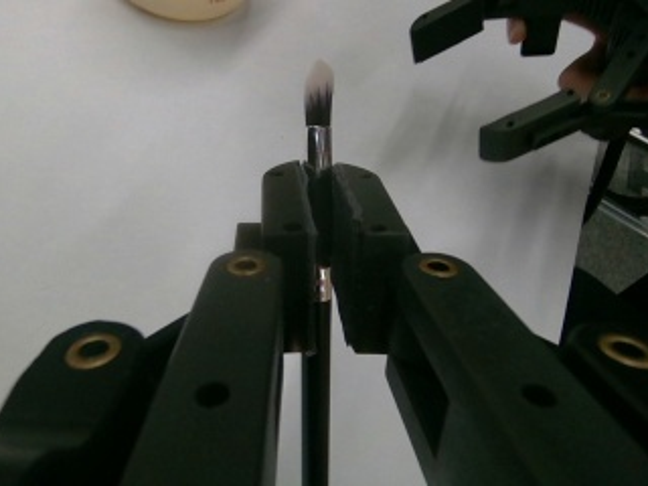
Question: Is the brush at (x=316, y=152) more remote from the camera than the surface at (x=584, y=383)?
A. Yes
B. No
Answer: A. Yes

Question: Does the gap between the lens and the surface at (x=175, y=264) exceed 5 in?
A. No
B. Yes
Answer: B. Yes

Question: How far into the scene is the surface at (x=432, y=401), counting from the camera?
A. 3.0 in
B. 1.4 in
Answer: A. 3.0 in

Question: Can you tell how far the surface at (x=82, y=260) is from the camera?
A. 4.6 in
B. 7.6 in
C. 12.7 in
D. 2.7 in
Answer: B. 7.6 in

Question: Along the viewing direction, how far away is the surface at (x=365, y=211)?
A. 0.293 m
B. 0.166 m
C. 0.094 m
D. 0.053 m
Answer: C. 0.094 m

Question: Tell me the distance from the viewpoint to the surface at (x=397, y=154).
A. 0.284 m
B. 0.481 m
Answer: A. 0.284 m

